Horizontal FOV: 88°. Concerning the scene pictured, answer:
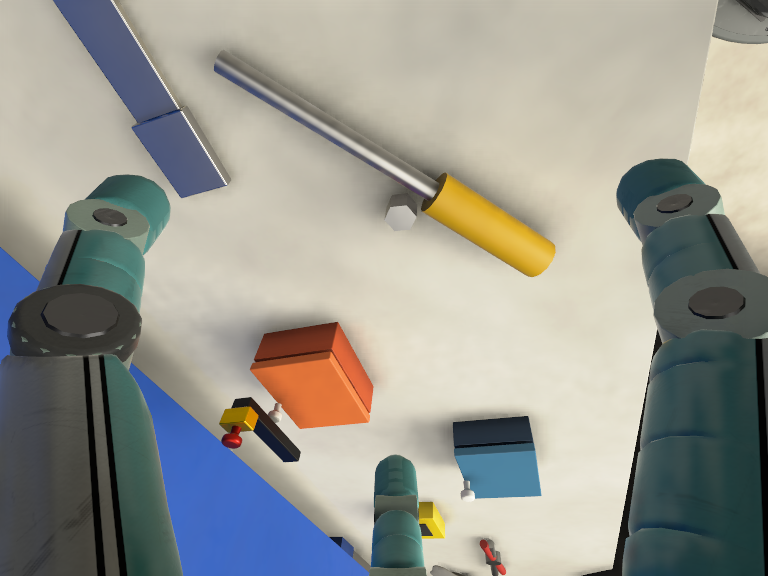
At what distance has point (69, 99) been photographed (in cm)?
38.4

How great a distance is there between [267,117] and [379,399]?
0.48 meters

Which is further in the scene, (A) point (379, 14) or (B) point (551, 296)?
(B) point (551, 296)

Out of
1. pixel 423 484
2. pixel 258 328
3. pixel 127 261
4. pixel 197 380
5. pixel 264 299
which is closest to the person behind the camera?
pixel 127 261

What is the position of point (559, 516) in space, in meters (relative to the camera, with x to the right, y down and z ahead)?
(0.421, 0.548, 0.958)

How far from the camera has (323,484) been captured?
947mm

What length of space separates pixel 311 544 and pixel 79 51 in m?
1.00

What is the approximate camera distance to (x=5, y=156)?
43.1cm

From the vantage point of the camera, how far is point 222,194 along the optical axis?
0.44 meters

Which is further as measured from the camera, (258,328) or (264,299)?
(258,328)

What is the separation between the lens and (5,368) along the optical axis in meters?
0.06

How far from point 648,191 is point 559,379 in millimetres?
573

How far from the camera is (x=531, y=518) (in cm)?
98.0

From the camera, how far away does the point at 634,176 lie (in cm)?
10.5

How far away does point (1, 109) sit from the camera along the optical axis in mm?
396

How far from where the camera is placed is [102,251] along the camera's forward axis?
8.2cm

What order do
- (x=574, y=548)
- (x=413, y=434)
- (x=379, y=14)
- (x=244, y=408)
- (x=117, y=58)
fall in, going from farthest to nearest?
(x=574, y=548) > (x=413, y=434) > (x=244, y=408) > (x=117, y=58) > (x=379, y=14)

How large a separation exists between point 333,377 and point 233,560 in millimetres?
424

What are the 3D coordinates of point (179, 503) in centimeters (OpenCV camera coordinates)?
(-30.8, 32.5, 60.2)

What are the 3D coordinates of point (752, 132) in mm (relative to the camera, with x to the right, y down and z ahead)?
(1028, -434, 1113)

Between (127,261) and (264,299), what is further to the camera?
(264,299)

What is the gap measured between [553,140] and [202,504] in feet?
2.35

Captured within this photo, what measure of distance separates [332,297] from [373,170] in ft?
0.63
